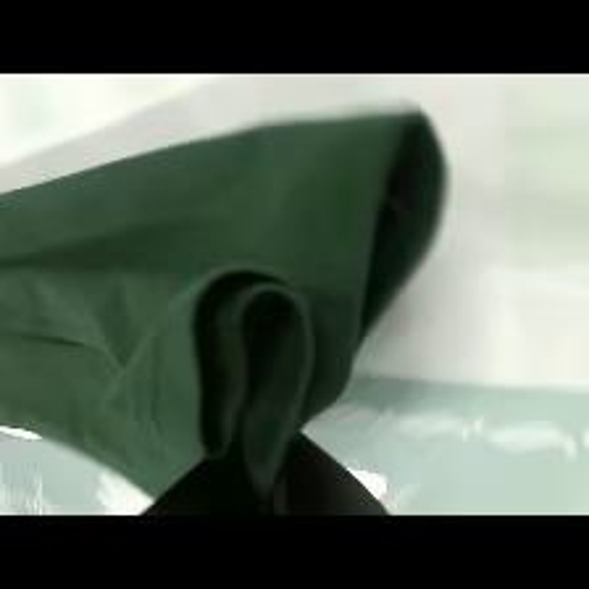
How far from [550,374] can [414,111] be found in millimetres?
98

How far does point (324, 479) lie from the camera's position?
0.150 metres

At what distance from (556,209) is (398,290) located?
0.059m

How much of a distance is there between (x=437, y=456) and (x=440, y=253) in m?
0.085

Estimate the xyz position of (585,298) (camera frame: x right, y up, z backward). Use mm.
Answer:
(100, 9, -184)

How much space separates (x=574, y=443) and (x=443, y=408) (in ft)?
0.149

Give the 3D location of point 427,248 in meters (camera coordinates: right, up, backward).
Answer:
(0.058, 0.027, -0.205)

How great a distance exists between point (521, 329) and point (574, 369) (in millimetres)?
20

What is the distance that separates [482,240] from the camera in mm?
195

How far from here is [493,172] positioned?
0.598ft

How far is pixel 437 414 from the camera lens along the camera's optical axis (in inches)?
9.22

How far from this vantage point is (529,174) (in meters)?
0.176

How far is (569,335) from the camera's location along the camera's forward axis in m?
0.192

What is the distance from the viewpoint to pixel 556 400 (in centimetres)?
20.4

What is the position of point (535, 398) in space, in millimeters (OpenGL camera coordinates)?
(96, -25, -208)

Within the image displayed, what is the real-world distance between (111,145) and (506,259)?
0.179 meters

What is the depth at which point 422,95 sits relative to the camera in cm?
18.4

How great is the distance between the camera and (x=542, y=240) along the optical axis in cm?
18.4
